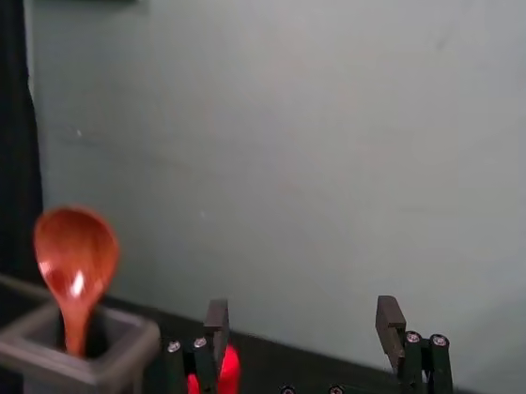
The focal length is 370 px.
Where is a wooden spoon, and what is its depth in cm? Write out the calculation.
Pixel: (76, 247)
Endpoints: (50, 288), (116, 266)
Size in pixels = √((116 - 50)² + (288 - 266)²) = 70 px
Actual size ≈ 4.7 cm
Depth = focal length · actual size / size in pixels = 370 · 4.7 / 70 = 24.8 cm
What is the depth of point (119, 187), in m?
0.85
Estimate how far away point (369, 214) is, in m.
0.74
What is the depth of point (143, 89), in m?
0.79
